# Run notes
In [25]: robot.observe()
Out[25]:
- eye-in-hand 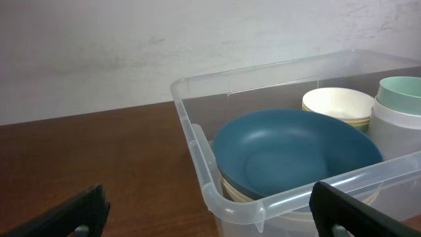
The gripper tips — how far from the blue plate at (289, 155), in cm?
Around 26.4 centimetres, I'd say.
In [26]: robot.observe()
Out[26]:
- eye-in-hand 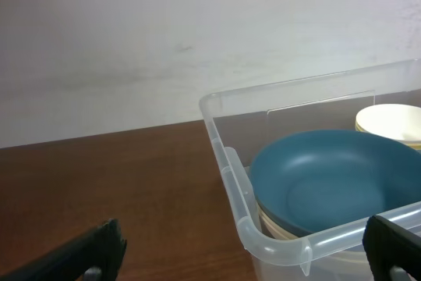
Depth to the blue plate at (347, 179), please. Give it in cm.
33.4 centimetres or so.
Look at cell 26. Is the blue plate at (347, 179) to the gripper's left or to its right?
Looks like right.
